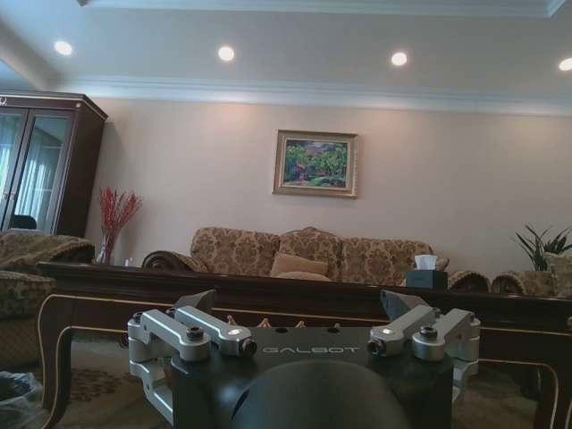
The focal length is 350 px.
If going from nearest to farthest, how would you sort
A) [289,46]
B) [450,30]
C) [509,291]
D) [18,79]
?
[509,291]
[450,30]
[289,46]
[18,79]

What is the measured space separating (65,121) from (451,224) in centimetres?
367.3

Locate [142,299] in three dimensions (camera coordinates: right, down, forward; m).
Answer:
(-0.439, 0.260, 1.097)

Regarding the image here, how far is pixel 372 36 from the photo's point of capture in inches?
111.18

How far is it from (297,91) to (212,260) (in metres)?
1.913

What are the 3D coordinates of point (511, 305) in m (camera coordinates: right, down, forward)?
(0.682, 0.262, 1.031)

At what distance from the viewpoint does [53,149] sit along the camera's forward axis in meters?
3.152

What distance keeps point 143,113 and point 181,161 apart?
0.697 m

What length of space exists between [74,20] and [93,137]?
1.011 metres

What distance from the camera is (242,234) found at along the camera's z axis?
3.025 meters

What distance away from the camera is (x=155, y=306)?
1.091 meters

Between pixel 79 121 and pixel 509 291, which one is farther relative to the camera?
pixel 79 121

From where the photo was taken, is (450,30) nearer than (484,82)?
Yes

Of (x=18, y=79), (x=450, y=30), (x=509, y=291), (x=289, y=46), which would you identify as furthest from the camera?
(x=18, y=79)

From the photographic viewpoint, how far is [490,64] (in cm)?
305.4

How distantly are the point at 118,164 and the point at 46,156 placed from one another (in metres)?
0.605

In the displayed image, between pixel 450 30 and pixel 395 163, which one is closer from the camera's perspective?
pixel 450 30

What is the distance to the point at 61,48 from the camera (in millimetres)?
3251

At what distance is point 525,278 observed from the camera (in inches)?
75.50

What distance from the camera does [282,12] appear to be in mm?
2651

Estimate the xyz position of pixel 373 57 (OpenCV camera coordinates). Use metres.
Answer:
(0.807, -1.417, 3.085)

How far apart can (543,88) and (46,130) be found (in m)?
4.694

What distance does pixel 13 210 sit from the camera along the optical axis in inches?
119.29
